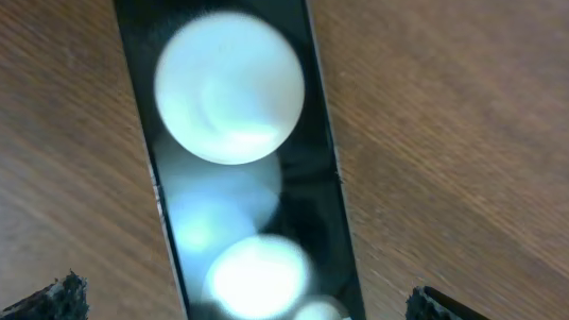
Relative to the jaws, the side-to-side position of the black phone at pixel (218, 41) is 1.3 centimetres left.
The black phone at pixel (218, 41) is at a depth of 13.8 centimetres.
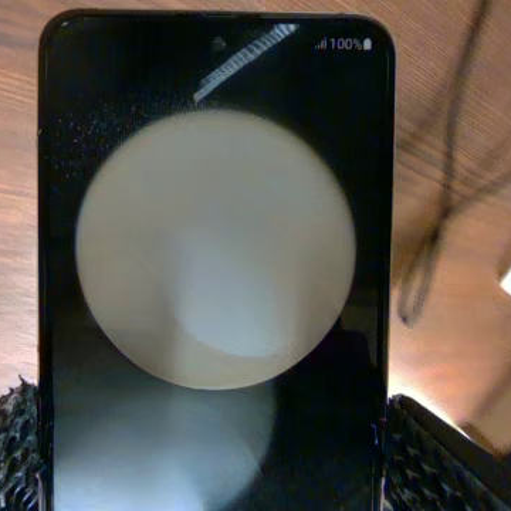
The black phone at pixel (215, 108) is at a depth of 8.5 centimetres.
